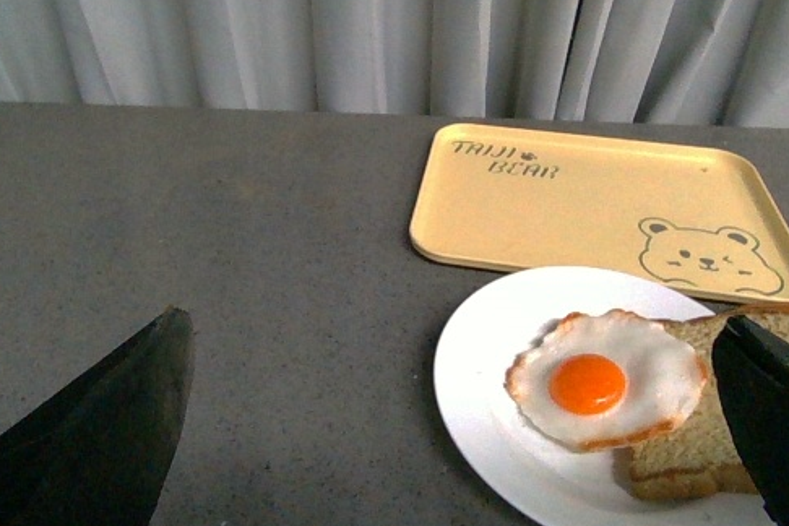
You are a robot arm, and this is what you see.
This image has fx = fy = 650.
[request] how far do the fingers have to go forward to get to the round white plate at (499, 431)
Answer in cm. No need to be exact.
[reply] 17 cm.
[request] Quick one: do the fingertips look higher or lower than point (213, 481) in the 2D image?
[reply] Higher.
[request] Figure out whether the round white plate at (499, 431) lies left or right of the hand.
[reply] Right.
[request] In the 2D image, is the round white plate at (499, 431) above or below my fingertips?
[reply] Below.
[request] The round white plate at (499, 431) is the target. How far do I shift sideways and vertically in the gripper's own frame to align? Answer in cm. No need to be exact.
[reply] Right by 5 cm and down by 23 cm.
